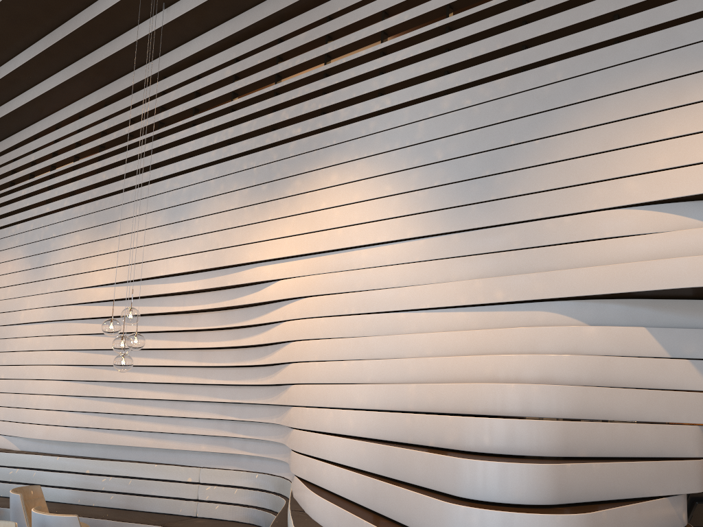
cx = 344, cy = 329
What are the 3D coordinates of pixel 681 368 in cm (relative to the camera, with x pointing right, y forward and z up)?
(186, 334, -22)

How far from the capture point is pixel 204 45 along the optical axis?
622 cm

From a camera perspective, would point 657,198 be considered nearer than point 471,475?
No

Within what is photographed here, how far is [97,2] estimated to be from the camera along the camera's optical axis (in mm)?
6352

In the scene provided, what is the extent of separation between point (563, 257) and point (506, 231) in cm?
43

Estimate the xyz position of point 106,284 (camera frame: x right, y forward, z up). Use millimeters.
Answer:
(-2691, 6852, 504)

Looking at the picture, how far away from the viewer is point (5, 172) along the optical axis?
900cm

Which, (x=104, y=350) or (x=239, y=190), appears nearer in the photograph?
(x=239, y=190)

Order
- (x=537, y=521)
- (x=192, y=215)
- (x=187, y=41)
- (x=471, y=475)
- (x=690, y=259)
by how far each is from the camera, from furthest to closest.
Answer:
(x=187, y=41), (x=192, y=215), (x=690, y=259), (x=471, y=475), (x=537, y=521)

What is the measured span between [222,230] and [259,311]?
0.88 meters

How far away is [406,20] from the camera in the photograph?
4788mm

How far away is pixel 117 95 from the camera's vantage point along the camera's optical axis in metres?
7.28

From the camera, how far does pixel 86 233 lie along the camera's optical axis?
718 cm

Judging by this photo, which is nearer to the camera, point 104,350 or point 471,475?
point 471,475

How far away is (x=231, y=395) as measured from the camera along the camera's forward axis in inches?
244

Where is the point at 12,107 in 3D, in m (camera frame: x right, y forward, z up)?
(-4.48, 8.17, 2.99)

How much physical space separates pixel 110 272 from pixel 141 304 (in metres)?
0.62

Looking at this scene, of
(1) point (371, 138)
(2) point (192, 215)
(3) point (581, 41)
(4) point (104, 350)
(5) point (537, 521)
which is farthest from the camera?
(4) point (104, 350)

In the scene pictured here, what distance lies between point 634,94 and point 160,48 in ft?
16.5

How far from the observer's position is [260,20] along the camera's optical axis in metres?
5.74

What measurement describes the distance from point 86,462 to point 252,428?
2.25 m

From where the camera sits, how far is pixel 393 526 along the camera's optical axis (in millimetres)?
2949

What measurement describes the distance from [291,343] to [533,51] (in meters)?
2.82
